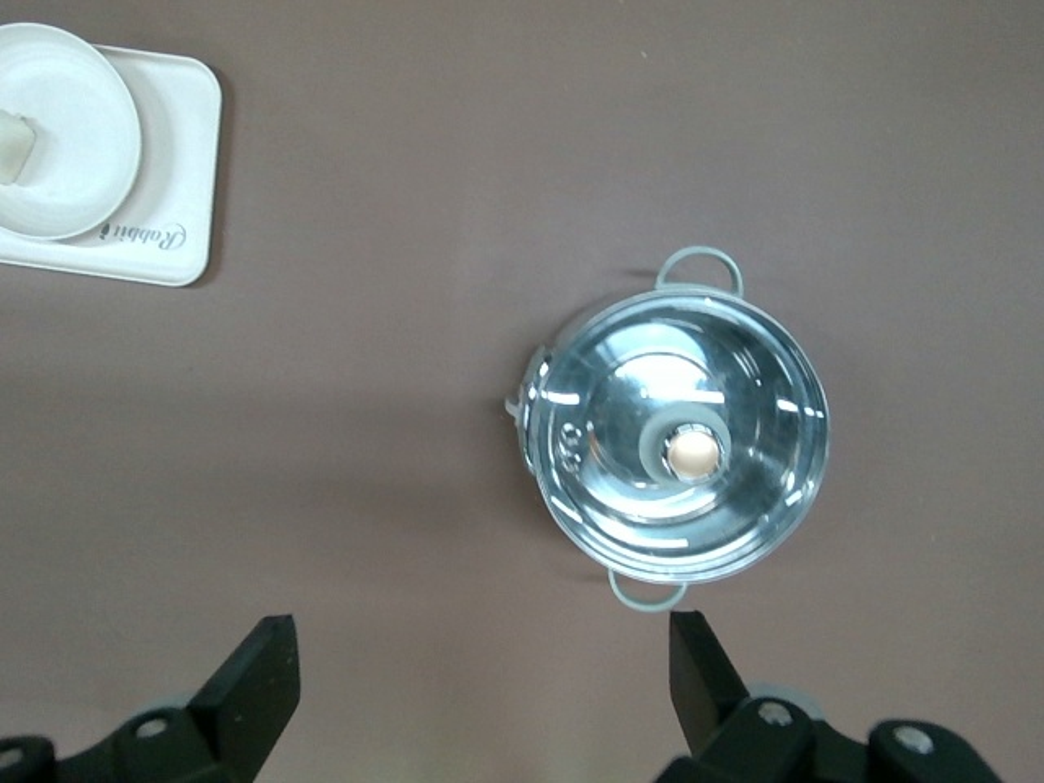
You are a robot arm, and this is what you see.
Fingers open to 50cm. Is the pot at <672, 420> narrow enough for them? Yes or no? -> yes
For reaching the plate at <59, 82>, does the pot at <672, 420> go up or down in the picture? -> up
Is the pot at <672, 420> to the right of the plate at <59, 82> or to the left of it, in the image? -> right
